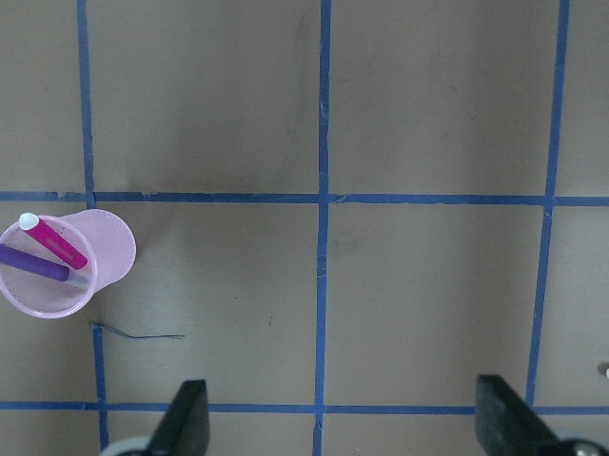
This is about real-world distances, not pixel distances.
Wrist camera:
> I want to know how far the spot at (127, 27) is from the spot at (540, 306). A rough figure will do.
52 centimetres
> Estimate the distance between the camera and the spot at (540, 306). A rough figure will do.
48 centimetres
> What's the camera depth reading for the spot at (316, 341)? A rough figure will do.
49 centimetres
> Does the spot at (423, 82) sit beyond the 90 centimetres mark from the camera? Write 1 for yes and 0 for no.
0
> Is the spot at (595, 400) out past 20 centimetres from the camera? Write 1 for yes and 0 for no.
1
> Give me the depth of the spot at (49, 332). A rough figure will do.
49 centimetres
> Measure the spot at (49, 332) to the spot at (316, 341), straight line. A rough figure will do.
30 centimetres
